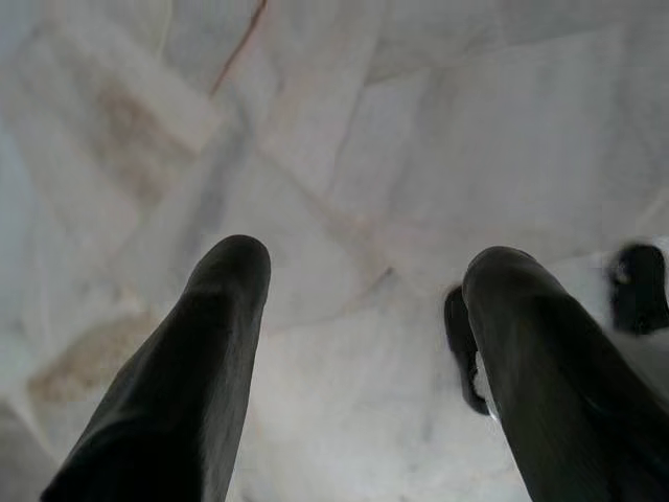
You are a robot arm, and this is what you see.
Prompt: Estimate depth: point (x=142, y=66).
Response: ~25.9 inches

Prompt: please estimate depth for point (x=576, y=258)
Response: ~25.0 inches

Prompt: Work out how far point (x=314, y=16) is from the camera's viewpoint.
Response: ~25.1 inches

Prompt: How far from the camera would you say point (x=137, y=232) is?
Response: ~26.5 inches

Prompt: dist point (x=142, y=66) to point (x=576, y=258)?
Response: ~28.5 inches

Prompt: Range to point (x=377, y=284)?
Response: ~25.6 inches

